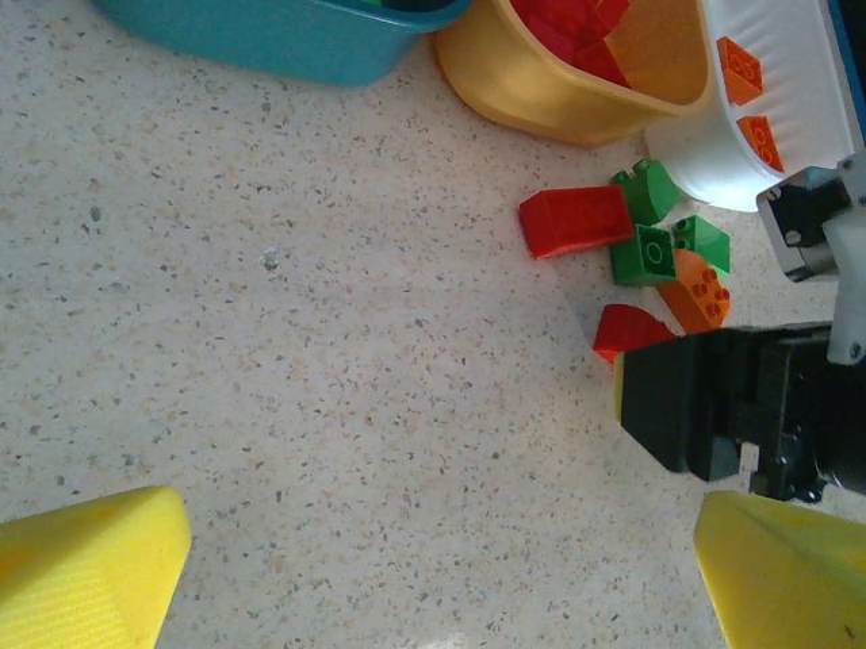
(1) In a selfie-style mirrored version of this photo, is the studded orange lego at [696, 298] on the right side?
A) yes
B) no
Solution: B
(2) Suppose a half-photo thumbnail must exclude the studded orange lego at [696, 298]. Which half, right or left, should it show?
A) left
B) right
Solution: A
